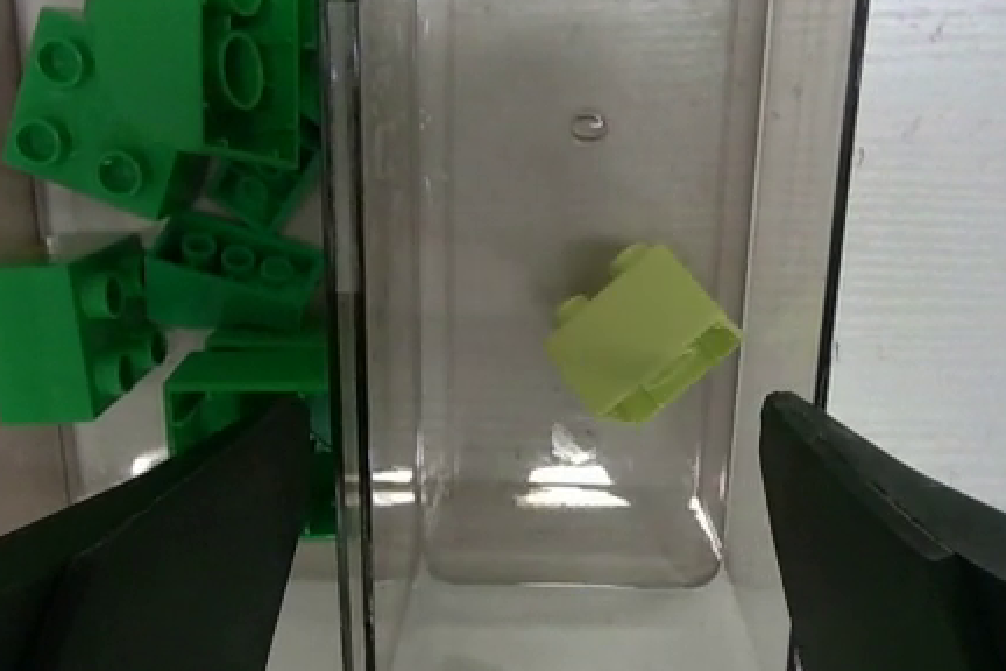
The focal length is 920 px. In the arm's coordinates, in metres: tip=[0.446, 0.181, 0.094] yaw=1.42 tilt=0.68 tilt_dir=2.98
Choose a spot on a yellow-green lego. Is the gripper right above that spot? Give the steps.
Yellow-green lego: pixel (636, 343)
Going straight down, the gripper lands at: (539, 334)
Gap right in the picture ≈ 0.020 m
Gap up in the picture ≈ 0.003 m
Picture right, in the arm's axes = (cos(yaw), sin(yaw)) = (cos(1.42), sin(1.42)) = (0.150, 0.989)
Picture up, in the arm's axes = (-sin(yaw), cos(yaw)) = (-0.989, 0.150)
Move = gap right × picture right + gap up × picture up = 0.020 × (0.150, 0.989) + 0.003 × (-0.989, 0.150) = (0.000, 0.020) m
Target = tip + move = (0.446, 0.181) + (0.000, 0.020) = (0.446, 0.201) m
Distance to move = √(0.000² + 0.020²) = 0.02000 m
Lined up (within 0.02 m)? 0.02000 ≥ 0.02, so no
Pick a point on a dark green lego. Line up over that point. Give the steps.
Dark green lego: pixel (73, 338)
Going straight down, the gripper lands at: (539, 334)
Gap right in the picture ≈ -0.087 m
Gap up in the picture ≈ 0.008 m
Picture right, in the arm's axes = (cos(yaw), sin(yaw)) = (cos(1.42), sin(1.42)) = (0.150, 0.989)
Picture up, in the arm's axes = (-sin(yaw), cos(yaw)) = (-0.989, 0.150)
Move = gap right × picture right + gap up × picture up = -0.087 × (0.150, 0.989) + 0.008 × (-0.989, 0.150) = (-0.021, -0.085) m
Target = tip + move = (0.446, 0.181) + (-0.021, -0.085) = (0.425, 0.096) m
Distance to move = √((-0.021)² + (-0.085)²) = 0.088 m
Lined up before moving (within 0.02 m)? 0.088 ≥ 0.02, so no
